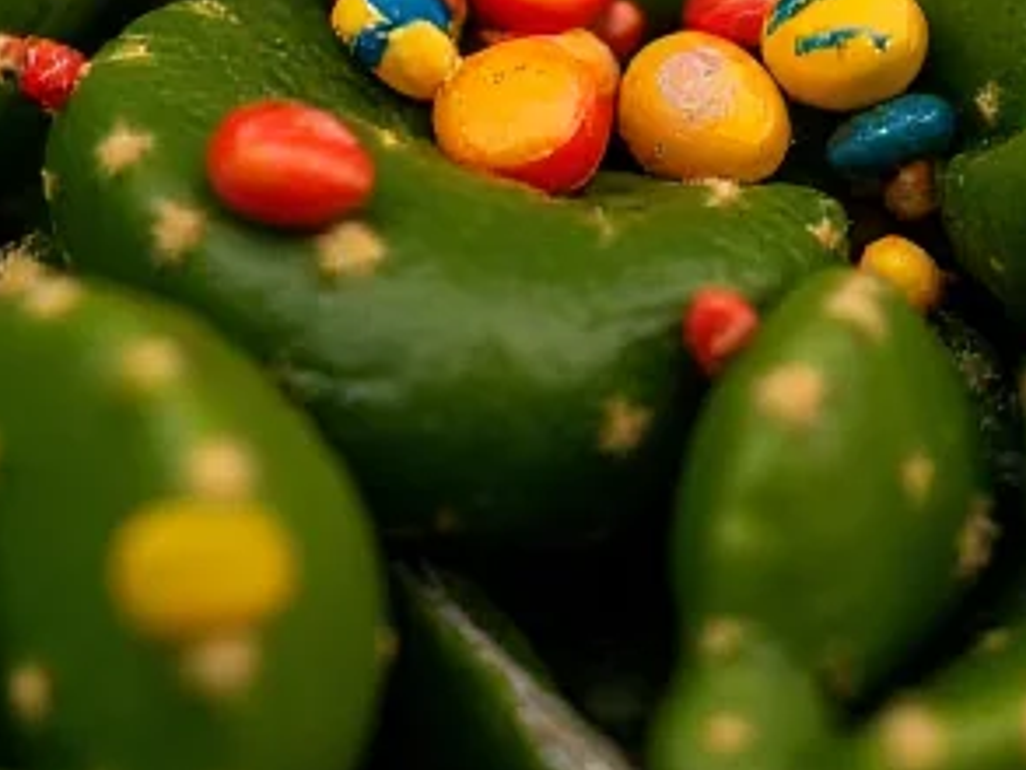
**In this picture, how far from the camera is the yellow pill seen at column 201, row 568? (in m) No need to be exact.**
0.24 meters

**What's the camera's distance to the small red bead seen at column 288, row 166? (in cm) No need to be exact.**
26 centimeters

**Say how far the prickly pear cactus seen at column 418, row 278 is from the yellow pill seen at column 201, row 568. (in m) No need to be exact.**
0.03 meters

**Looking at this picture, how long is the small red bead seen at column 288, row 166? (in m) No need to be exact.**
0.01 meters

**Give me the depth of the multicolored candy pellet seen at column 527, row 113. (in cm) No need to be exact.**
28 centimeters

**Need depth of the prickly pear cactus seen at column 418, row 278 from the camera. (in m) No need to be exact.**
0.26 meters

